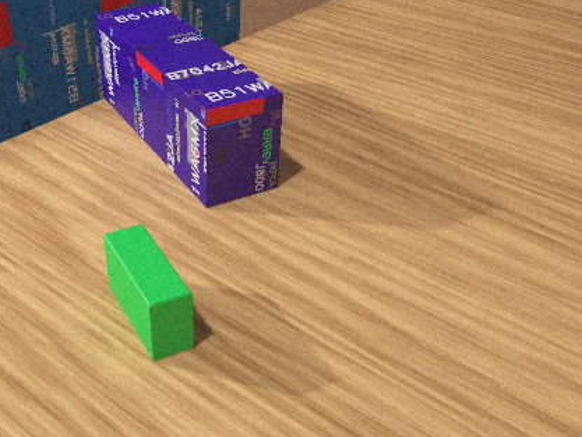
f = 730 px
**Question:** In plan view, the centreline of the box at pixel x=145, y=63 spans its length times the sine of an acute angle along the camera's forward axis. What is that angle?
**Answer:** 57 degrees.

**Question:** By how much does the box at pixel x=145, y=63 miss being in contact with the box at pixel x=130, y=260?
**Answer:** 70 millimeters.

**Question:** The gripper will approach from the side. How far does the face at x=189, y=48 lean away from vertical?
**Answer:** 90 degrees.

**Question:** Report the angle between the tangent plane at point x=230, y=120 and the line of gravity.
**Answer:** 0 degrees.

